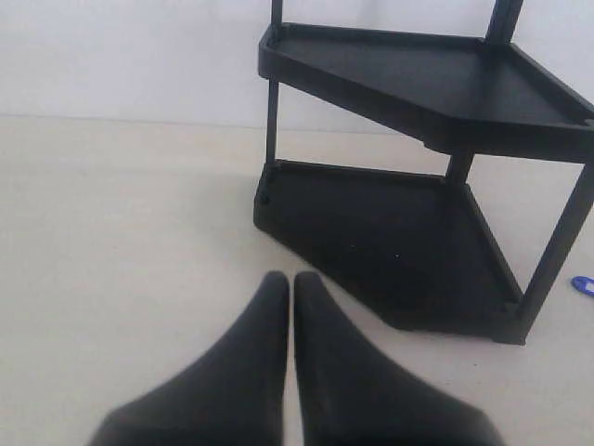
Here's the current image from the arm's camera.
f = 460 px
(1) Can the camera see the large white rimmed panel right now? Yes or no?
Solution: no
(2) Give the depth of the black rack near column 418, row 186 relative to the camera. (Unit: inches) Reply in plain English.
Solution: Measured from the camera, the black rack near column 418, row 186 is 21.4 inches away.
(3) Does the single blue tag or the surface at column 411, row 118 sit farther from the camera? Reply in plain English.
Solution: Measured from the camera, the farther of the single blue tag and the surface at column 411, row 118 is the single blue tag.
